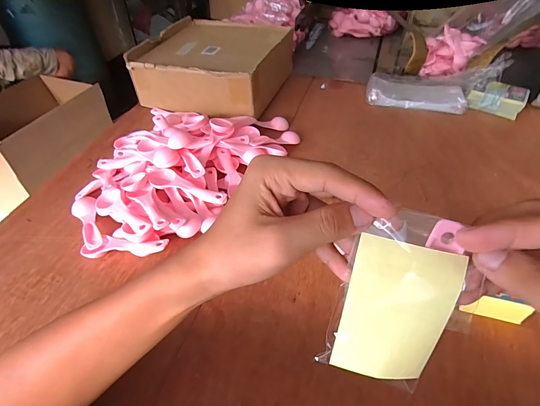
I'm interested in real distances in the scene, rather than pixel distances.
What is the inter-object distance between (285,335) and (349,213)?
8.07 inches

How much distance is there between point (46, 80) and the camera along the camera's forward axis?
2.033m

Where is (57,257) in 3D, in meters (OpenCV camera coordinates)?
(-0.273, 0.069, 0.406)

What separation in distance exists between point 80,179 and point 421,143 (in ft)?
1.921

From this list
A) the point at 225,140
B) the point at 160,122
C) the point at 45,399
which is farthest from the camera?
the point at 160,122

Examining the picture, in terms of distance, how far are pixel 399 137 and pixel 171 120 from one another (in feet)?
1.376

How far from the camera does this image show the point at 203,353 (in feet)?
1.046

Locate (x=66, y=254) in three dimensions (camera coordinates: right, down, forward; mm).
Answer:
(-261, 66, 405)

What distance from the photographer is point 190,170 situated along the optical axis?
45.4cm

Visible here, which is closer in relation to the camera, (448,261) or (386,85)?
(448,261)

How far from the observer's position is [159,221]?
37.3cm

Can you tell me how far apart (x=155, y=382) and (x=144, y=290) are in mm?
157

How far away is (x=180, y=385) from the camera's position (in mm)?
301

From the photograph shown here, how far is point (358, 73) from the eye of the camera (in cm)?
83.4

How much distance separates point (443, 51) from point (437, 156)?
1.259 ft

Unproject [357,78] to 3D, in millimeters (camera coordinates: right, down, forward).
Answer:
(224, -321, 813)

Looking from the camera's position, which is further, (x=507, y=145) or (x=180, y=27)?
(x=180, y=27)

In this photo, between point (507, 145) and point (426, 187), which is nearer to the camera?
point (426, 187)

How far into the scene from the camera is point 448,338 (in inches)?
12.96

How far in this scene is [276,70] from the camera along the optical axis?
2.168 ft

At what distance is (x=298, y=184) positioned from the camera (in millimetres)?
178

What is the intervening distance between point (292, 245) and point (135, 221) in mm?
276

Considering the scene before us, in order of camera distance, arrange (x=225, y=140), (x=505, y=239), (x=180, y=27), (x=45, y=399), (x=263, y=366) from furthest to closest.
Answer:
(x=180, y=27), (x=225, y=140), (x=263, y=366), (x=45, y=399), (x=505, y=239)
